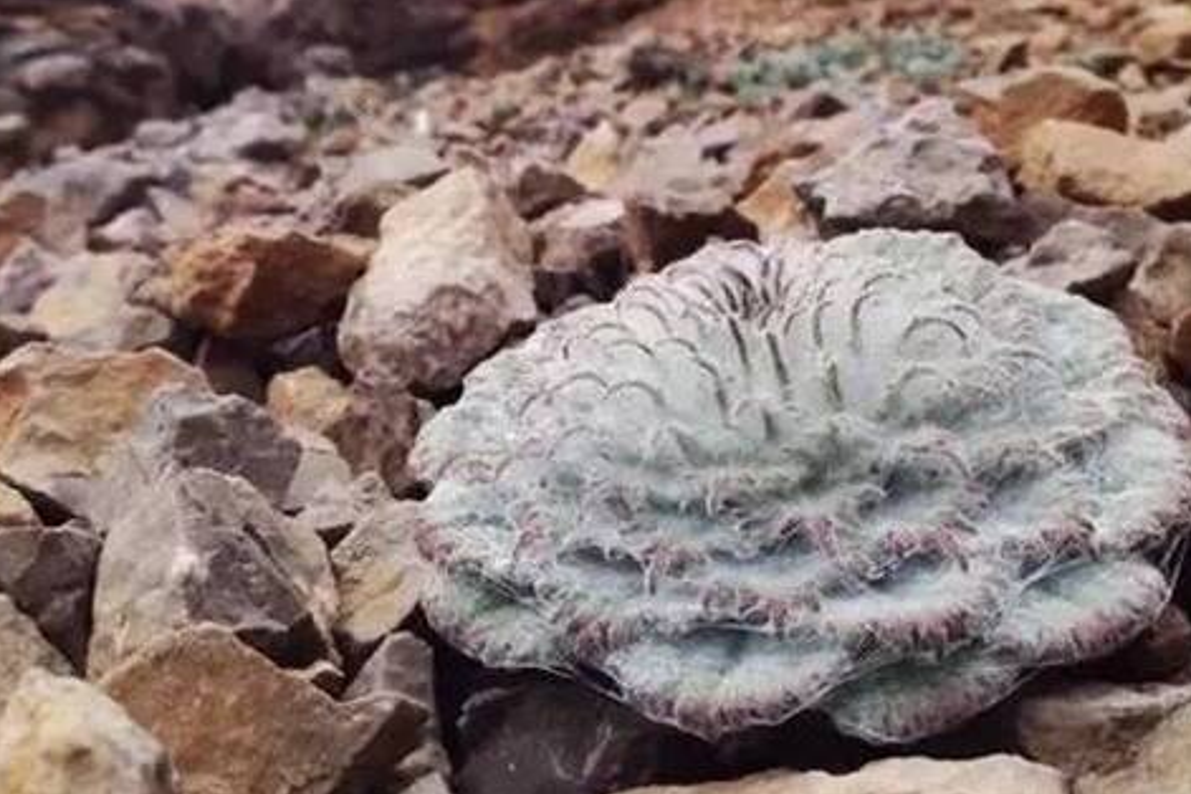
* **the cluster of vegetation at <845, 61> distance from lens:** 2.62 m
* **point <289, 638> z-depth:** 1.29 m
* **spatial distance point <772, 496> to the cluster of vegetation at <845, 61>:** 1.37 m
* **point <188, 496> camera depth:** 1.33 m
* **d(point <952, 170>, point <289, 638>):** 0.51 m
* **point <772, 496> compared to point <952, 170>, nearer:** point <772, 496>
